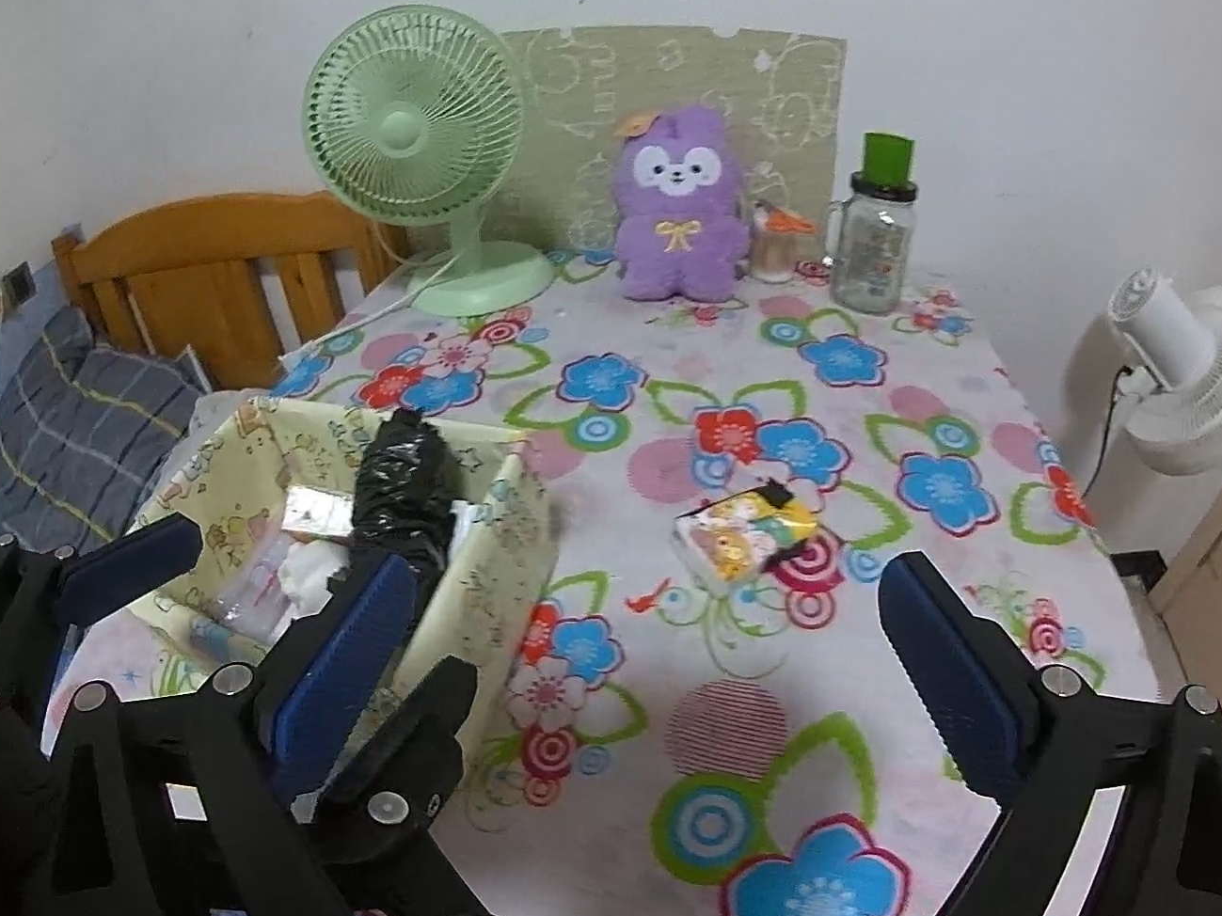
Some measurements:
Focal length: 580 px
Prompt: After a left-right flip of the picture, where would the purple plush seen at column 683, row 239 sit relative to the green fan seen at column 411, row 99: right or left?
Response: left

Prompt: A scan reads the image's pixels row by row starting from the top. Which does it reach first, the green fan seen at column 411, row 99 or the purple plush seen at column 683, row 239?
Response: the green fan

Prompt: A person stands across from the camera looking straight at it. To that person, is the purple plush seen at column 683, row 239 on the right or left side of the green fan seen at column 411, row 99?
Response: left

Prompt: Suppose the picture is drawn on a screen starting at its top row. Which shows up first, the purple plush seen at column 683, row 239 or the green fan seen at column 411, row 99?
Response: the green fan

